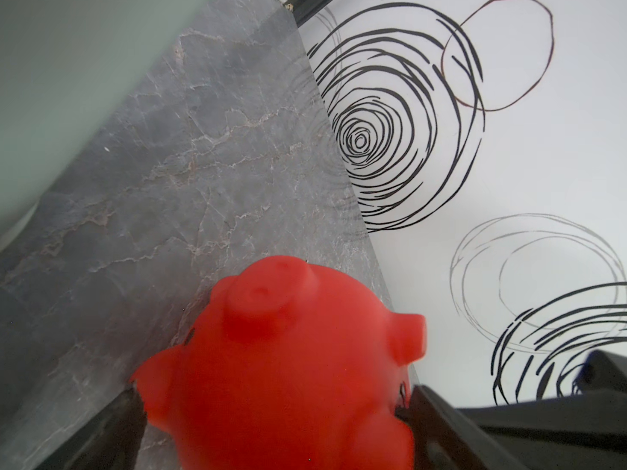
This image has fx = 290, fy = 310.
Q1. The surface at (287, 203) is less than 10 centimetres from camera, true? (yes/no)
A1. no

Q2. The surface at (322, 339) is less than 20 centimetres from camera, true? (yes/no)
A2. yes

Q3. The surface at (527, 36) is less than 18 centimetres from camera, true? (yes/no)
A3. no

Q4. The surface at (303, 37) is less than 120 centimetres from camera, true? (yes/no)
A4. yes

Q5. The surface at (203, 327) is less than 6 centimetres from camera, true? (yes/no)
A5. no

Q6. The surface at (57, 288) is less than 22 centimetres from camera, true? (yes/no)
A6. yes

